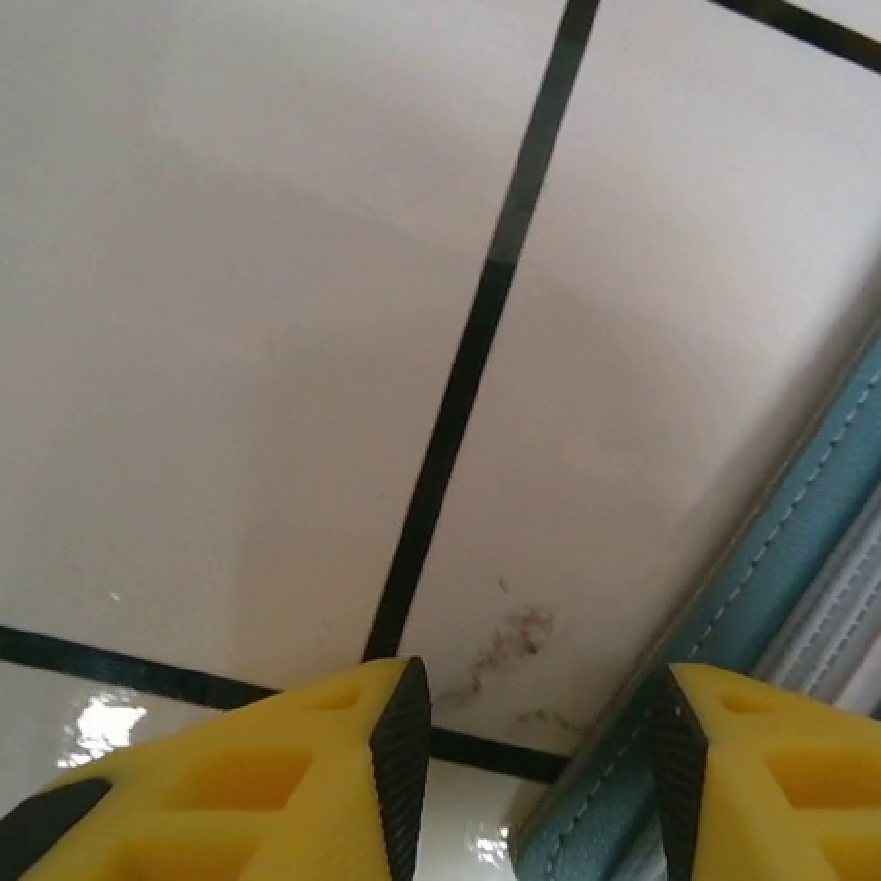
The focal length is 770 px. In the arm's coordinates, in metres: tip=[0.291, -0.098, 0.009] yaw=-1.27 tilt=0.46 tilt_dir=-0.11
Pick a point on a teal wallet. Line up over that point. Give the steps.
Teal wallet: at (593, 817)
Spot straight below the gripper: (536, 687)
Error right in the picture ≈ 0.007 m
Error up in the picture ≈ -0.016 m
Picture right, in the arm's axes = (cos(yaw), sin(yaw)) = (cos(-1.27), sin(-1.27)) = (0.296, -0.955)
Picture up, in the arm's axes = (-sin(yaw), cos(yaw)) = (0.955, 0.296)
Move = error right × picture right + error up × picture up = 0.007 × (0.296, -0.955) + (-0.016) × (0.955, 0.296) = (-0.013, -0.011) m
Target = tip + move = (0.291, -0.098) + (-0.013, -0.011) = (0.278, -0.109) m
Distance to move = √((-0.013)² + (-0.011)²) = 0.017 m
Lined up before the move (within 0.02 m)? 0.017 < 0.02, so yes
